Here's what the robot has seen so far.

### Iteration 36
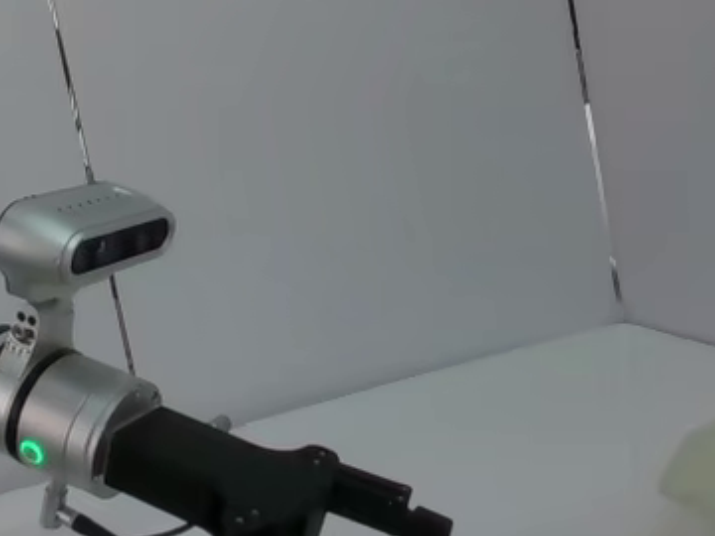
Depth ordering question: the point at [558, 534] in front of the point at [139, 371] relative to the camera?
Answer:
Yes.

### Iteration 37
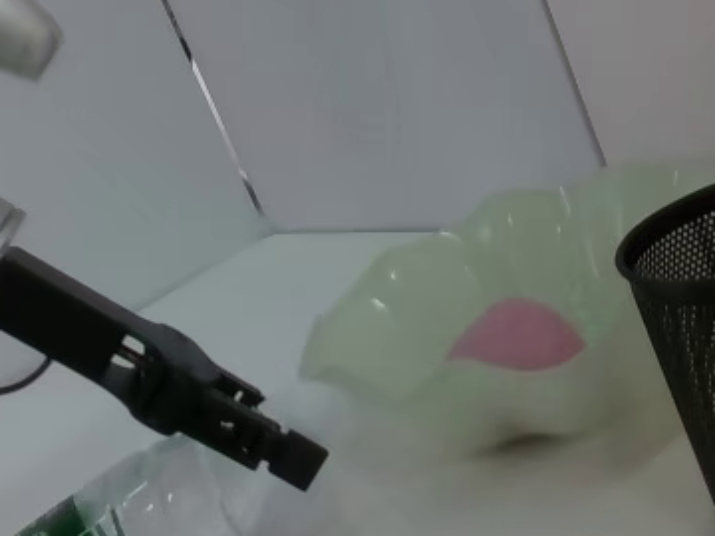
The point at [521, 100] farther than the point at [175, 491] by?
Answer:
Approximately 26.3 centimetres.
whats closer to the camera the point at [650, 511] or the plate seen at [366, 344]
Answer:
The point at [650, 511].
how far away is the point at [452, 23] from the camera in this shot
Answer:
Approximately 72.8 centimetres.

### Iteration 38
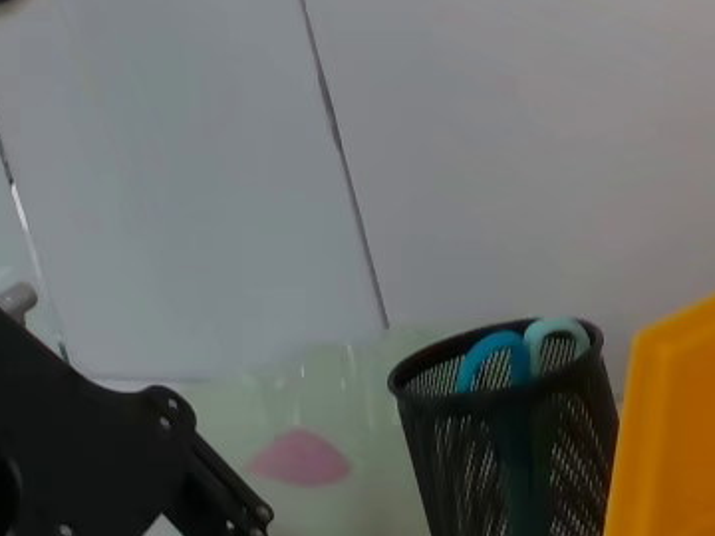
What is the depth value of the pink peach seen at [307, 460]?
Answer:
Approximately 58.4 centimetres.
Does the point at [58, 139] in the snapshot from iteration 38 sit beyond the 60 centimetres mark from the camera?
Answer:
Yes.
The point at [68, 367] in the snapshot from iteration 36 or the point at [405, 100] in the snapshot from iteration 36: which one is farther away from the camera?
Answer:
The point at [405, 100] in the snapshot from iteration 36.
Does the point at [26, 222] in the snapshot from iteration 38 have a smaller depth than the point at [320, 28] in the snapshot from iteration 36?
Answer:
No.
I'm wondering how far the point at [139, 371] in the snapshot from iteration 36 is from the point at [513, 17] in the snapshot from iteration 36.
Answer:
Approximately 40.1 centimetres.
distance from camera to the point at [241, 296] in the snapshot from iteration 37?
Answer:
Approximately 89.7 centimetres.
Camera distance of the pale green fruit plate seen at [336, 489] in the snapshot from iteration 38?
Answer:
Approximately 52.8 centimetres.
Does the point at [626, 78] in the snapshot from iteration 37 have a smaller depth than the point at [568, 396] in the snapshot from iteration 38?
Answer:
No.
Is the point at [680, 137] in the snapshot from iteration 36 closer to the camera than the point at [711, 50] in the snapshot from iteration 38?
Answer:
No.
